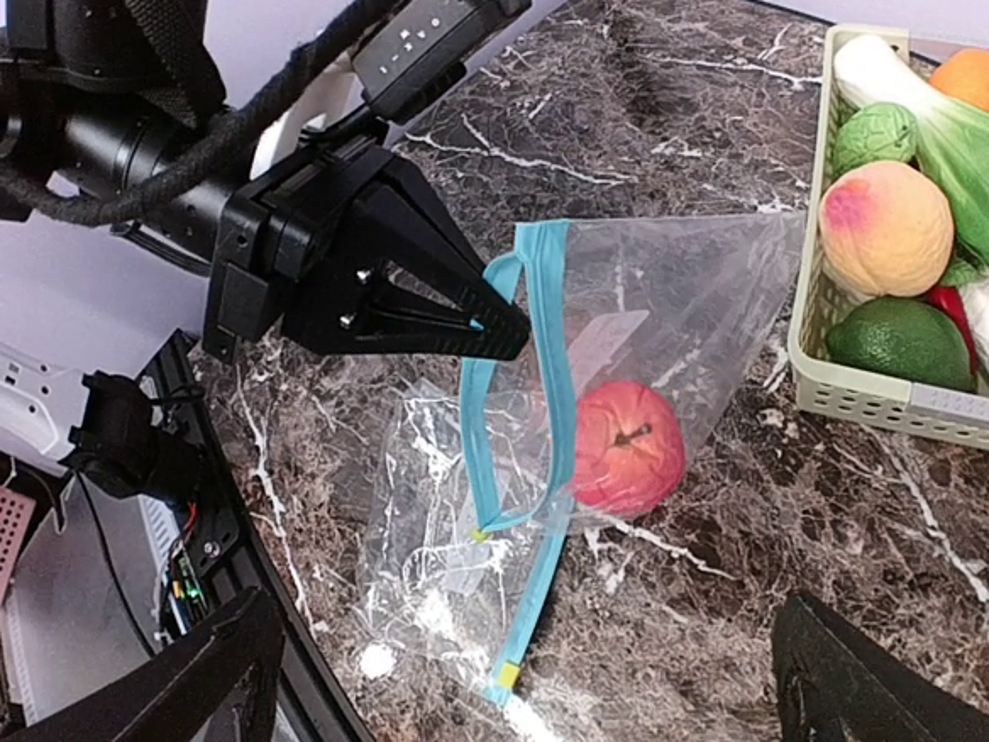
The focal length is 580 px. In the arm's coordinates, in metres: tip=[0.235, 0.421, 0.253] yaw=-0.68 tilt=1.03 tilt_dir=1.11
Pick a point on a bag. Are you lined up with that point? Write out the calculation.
Bag: at (453, 597)
Where the gripper would land if lowered vertically: (678, 640)
Error right in the image ≈ -0.140 m
Error up in the image ≈ 0.033 m
Image right, in the arm's axes = (cos(yaw), sin(yaw)) = (cos(-0.68), sin(-0.68)) = (0.778, -0.629)
Image up, in the arm's axes = (-sin(yaw), cos(yaw)) = (0.629, 0.778)
Move = error right · image right + error up · image up = -0.140 · (0.778, -0.629) + 0.033 · (0.629, 0.778) = (-0.088, 0.114) m
New position = tip + move = (0.235, 0.421) + (-0.088, 0.114) = (0.147, 0.535) m
Distance to move = √((-0.088)² + 0.114²) = 0.144 m
Lined up (within 0.02 m)? 0.144 ≥ 0.02, so no
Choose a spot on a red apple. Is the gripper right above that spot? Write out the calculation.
Red apple: at (630, 444)
Where the gripper would land if lowered vertically: (678, 640)
Error right in the image ≈ -0.005 m
Error up in the image ≈ 0.089 m
Image right, in the arm's axes = (cos(yaw), sin(yaw)) = (cos(-0.68), sin(-0.68)) = (0.778, -0.629)
Image up, in the arm's axes = (-sin(yaw), cos(yaw)) = (0.629, 0.778)
Move = error right · image right + error up · image up = -0.005 · (0.778, -0.629) + 0.089 · (0.629, 0.778) = (0.052, 0.072) m
New position = tip + move = (0.235, 0.421) + (0.052, 0.072) = (0.287, 0.493) m
Distance to move = √(0.052² + 0.072²) = 0.089 m
Lined up (within 0.02 m)? 0.089 ≥ 0.02, so no
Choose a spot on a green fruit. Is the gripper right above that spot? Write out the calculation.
Green fruit: at (905, 339)
Where the gripper would land if lowered vertically: (678, 640)
Error right in the image ≈ 0.142 m
Error up in the image ≈ 0.125 m
Image right, in the arm's axes = (cos(yaw), sin(yaw)) = (cos(-0.68), sin(-0.68)) = (0.778, -0.629)
Image up, in the arm's axes = (-sin(yaw), cos(yaw)) = (0.629, 0.778)
Move = error right · image right + error up · image up = 0.142 · (0.778, -0.629) + 0.125 · (0.629, 0.778) = (0.189, 0.008) m
New position = tip + move = (0.235, 0.421) + (0.189, 0.008) = (0.424, 0.429) m
Distance to move = √(0.189² + 0.008²) = 0.189 m
Lined up (within 0.02 m)? 0.189 ≥ 0.02, so no
